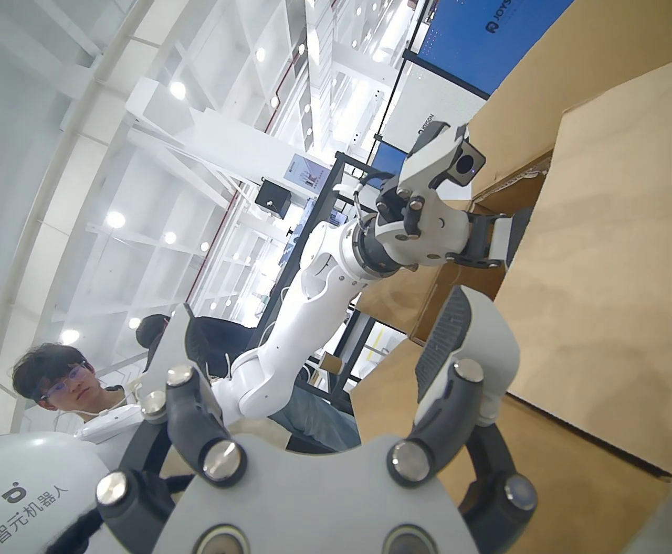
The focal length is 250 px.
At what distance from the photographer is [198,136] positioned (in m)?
3.337

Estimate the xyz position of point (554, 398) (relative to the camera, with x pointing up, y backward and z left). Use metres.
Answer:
(-0.064, -0.132, -0.127)

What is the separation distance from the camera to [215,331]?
1135 mm

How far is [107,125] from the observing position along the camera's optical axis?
2490mm

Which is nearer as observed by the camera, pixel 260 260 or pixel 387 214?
pixel 387 214

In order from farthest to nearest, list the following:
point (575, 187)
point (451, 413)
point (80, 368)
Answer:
point (80, 368) → point (575, 187) → point (451, 413)

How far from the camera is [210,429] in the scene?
67 millimetres

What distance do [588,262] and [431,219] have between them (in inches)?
3.99

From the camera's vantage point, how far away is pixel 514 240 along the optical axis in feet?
0.632

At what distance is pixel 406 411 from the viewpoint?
0.241 m

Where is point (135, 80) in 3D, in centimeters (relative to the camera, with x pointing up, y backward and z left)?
(209.5, -237.8, 193.8)

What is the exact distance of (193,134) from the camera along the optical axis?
131.15 inches

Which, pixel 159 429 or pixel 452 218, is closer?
pixel 159 429

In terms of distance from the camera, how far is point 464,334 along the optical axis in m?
0.079

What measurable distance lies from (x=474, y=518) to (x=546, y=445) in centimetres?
10.5

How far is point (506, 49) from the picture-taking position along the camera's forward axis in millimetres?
1602

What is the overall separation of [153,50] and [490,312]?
3.781 metres

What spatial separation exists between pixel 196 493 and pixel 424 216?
0.199 meters

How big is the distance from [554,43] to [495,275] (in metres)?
0.275

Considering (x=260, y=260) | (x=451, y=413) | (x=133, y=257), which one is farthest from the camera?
(x=260, y=260)

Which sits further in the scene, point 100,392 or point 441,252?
point 100,392

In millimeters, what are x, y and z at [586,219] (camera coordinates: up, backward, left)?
(43, -154, -175)

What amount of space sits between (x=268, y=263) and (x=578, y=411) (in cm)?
590.4
